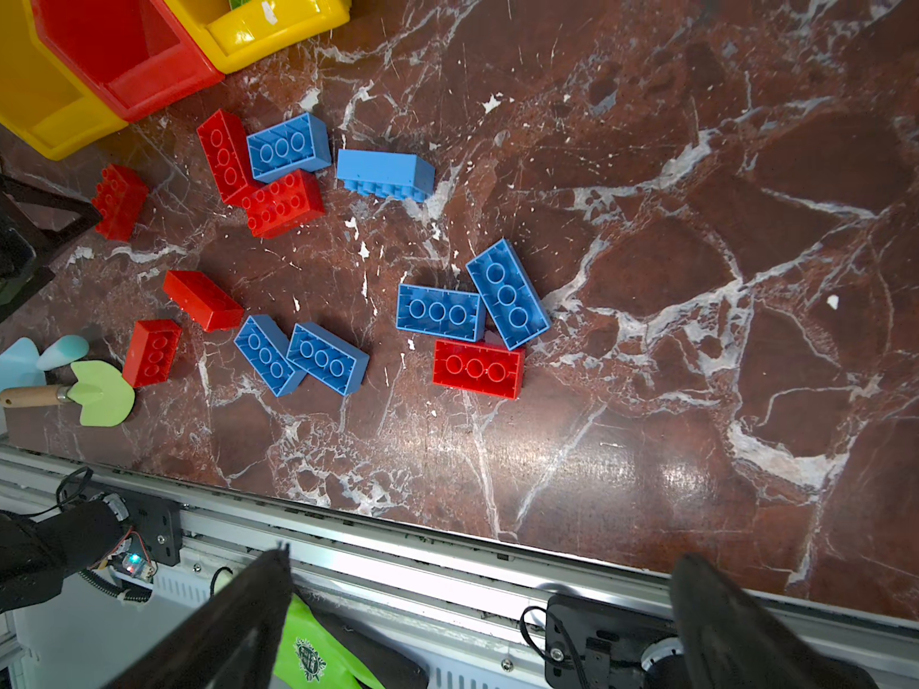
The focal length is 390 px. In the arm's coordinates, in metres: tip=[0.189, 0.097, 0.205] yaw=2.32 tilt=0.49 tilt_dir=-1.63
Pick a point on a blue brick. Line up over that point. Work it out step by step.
Blue brick: at (502, 283)
Going straight down, the gripper lands at: (566, 388)
Gap right in the picture ≈ -0.044 m
Gap up in the picture ≈ 0.071 m
Picture right, in the arm's axes = (cos(yaw), sin(yaw)) = (cos(2.32), sin(2.32)) = (-0.681, 0.732)
Picture up, in the arm's axes = (-sin(yaw), cos(yaw)) = (-0.732, -0.681)
Move = gap right * picture right + gap up * picture up = -0.044 * (-0.681, 0.732) + 0.071 * (-0.732, -0.681) = (-0.022, -0.081) m
New position = tip + move = (0.189, 0.097) + (-0.022, -0.081) = (0.167, 0.016) m
Length of the move = sqrt((-0.022)^2 + (-0.081)^2) = 0.084 m
Lined up before moving (within 0.02 m)? 0.084 >= 0.02, so no
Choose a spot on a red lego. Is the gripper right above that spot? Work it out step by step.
Red lego: at (154, 343)
Going straight down, the gripper lands at: (566, 388)
Gap right in the picture ≈ -0.396 m
Gap up in the picture ≈ 0.020 m
Picture right, in the arm's axes = (cos(yaw), sin(yaw)) = (cos(2.32), sin(2.32)) = (-0.681, 0.732)
Picture up, in the arm's axes = (-sin(yaw), cos(yaw)) = (-0.732, -0.681)
Move = gap right * picture right + gap up * picture up = -0.396 * (-0.681, 0.732) + 0.020 * (-0.732, -0.681) = (0.255, -0.303) m
New position = tip + move = (0.189, 0.097) + (0.255, -0.303) = (0.444, -0.206) m
Length of the move = sqrt(0.255^2 + (-0.303)^2) = 0.396 m
Lined up (within 0.02 m)? 0.396 >= 0.02, so no
